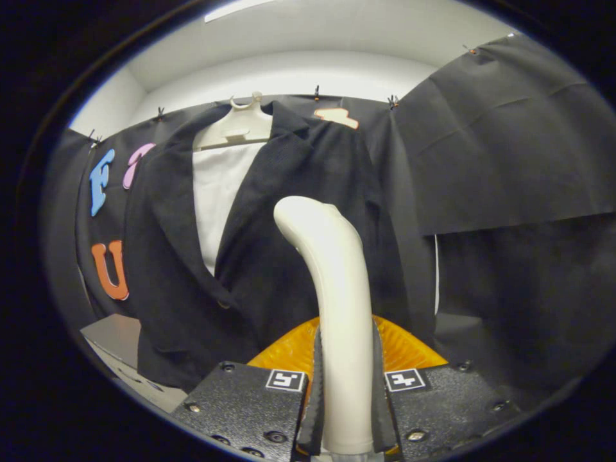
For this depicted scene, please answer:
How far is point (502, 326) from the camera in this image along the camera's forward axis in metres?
0.367

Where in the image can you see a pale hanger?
[235,124]

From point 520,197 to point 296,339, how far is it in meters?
0.562

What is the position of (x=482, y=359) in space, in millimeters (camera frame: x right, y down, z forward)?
(601, 563, 393)

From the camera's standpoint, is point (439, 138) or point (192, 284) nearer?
point (192, 284)

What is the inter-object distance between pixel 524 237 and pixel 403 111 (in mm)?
812

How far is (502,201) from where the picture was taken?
0.346 metres

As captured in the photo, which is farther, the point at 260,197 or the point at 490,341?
the point at 490,341

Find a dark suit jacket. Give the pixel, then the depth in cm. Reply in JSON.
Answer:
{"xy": [267, 256], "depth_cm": 24.1}

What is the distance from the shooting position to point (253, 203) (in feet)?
0.767

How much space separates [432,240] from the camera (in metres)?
0.692

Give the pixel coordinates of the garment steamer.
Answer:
(335, 282)

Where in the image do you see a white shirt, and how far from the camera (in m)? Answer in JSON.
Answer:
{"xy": [219, 193], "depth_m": 0.253}

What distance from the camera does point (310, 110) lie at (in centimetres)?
80.5

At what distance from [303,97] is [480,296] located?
1223 millimetres

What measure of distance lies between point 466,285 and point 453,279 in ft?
0.223

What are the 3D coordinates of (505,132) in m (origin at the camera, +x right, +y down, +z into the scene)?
(0.487, -0.311, 0.278)

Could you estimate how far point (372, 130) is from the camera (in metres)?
0.849

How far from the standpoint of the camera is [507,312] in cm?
35.6

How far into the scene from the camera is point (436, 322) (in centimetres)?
64.1
